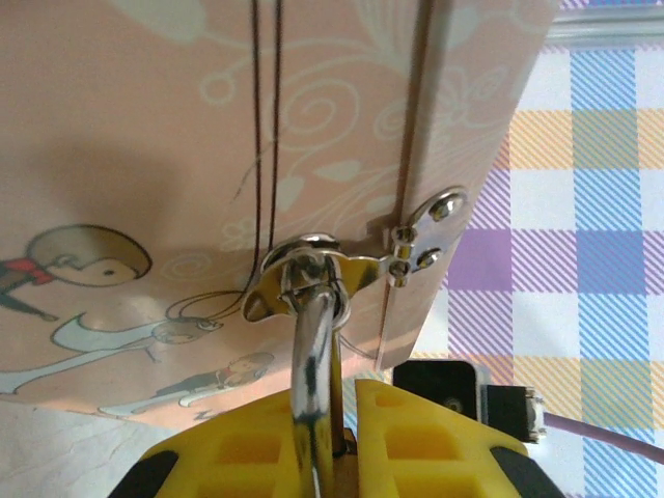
<question>What distance is the point at 518,285 from the camera at?
A) 176.0 cm B) 57.0 cm C) 32.4 cm D) 100.2 cm</question>
<answer>B</answer>
<question>Depth of the point at 572,299 from the viewer?
A) 120.8 cm B) 260.0 cm C) 56.1 cm D) 26.1 cm</question>
<answer>C</answer>
<question>what depth is the point at 556,169 at
A) 58.3 cm B) 92.6 cm</question>
<answer>A</answer>
<question>How far back from the lens is the point at 639,316?
A) 54.9 cm B) 101.9 cm</question>
<answer>A</answer>
